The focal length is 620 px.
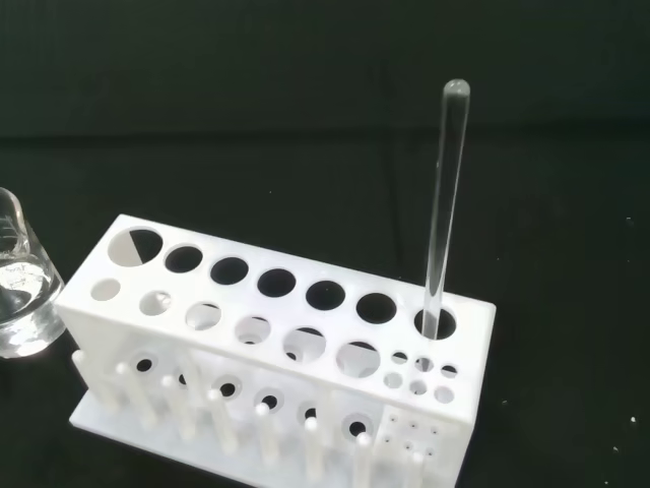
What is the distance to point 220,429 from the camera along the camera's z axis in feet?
1.123

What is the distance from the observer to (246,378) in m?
0.396

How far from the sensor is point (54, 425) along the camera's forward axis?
1.261 feet

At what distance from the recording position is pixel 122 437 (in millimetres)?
374

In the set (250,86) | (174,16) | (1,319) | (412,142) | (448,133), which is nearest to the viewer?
(448,133)

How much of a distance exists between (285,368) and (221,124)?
328mm

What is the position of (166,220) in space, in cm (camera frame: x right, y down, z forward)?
(-12.9, -2.0, 49.5)

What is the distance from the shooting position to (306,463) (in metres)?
0.340

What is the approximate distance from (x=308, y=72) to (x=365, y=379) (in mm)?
403

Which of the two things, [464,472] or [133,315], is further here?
[464,472]

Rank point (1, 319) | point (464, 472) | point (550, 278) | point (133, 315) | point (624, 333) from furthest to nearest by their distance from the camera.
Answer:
point (550, 278)
point (624, 333)
point (1, 319)
point (464, 472)
point (133, 315)

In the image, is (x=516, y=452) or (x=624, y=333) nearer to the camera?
(x=516, y=452)

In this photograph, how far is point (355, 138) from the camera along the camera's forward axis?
0.554 metres

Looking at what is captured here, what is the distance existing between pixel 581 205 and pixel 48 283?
0.394 metres

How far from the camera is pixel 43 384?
1.321 feet

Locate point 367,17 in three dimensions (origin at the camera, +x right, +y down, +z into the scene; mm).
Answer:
(43, -250, 687)

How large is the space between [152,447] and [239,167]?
0.822 ft

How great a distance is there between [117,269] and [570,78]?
0.467m

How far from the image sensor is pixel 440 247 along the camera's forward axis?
9.81 inches

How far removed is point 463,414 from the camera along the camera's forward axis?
28.7 cm

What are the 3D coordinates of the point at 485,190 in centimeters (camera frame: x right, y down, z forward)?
(12.9, -4.4, 50.7)

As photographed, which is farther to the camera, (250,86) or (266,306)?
(250,86)

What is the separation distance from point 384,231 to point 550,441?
0.625 feet
